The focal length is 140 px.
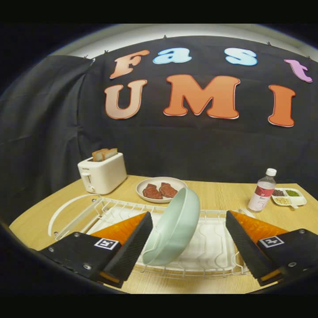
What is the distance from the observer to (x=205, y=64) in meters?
0.531

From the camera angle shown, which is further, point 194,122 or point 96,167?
point 194,122

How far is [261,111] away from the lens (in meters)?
0.495

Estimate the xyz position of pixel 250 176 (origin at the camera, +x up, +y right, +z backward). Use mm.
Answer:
(-96, 440, -598)

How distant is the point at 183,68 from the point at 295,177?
867mm

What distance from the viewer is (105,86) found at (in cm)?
77.1

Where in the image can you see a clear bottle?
[262,190]

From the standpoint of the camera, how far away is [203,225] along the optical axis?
0.338 meters

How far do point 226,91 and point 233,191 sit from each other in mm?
512

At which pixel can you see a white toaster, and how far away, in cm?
[102,173], 50.7 cm

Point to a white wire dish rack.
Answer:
(207, 252)

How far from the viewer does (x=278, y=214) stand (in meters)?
0.321

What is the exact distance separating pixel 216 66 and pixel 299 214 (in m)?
0.804

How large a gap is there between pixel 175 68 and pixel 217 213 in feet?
2.420

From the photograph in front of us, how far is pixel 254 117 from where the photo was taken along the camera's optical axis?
0.517 meters

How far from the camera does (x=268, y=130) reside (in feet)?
1.661

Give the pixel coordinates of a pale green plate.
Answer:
(174, 227)

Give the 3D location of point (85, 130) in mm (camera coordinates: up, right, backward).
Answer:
(218, -499, -864)

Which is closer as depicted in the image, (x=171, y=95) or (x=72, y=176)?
(x=171, y=95)

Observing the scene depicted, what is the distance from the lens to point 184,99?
24.46 inches
